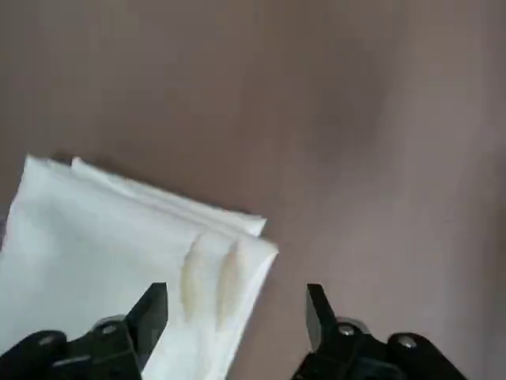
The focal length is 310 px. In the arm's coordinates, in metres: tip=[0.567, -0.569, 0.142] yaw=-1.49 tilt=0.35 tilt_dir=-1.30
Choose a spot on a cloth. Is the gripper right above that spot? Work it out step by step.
Cloth: pixel (93, 235)
Spot straight below the gripper: (201, 244)
Offset right in the image: about -0.086 m
Offset up in the image: about 0.011 m
Image right, in the arm's axes = (cos(yaw), sin(yaw)) = (cos(-1.49), sin(-1.49)) = (0.081, -0.997)
Image up, in the arm's axes = (-sin(yaw), cos(yaw)) = (0.997, 0.081)
Move = offset right * image right + offset up * image up = -0.086 * (0.081, -0.997) + 0.011 * (0.997, 0.081) = (0.004, 0.087) m
Target = tip + move = (0.567, -0.569) + (0.004, 0.087) = (0.571, -0.482) m
Length of the move = sqrt(0.004^2 + 0.087^2) = 0.087 m
Lined up (within 0.02 m)? 0.087 >= 0.02, so no
